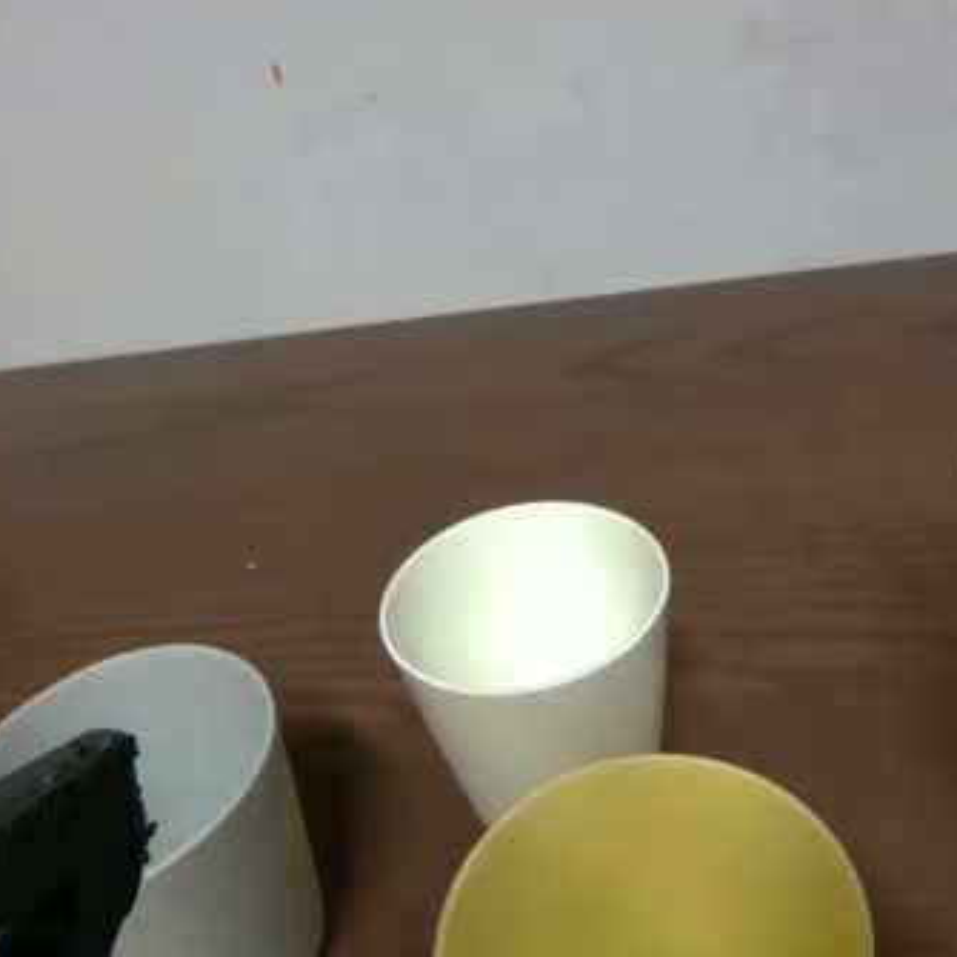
Q1. To grab the cup seen at (524, 604), do I steer left or right?
a) left b) right
A1. a

Q2. Is the cup seen at (524, 604) still farther away than 10 cm along the line the tool tip is pointing?
a) Yes b) No
A2. a

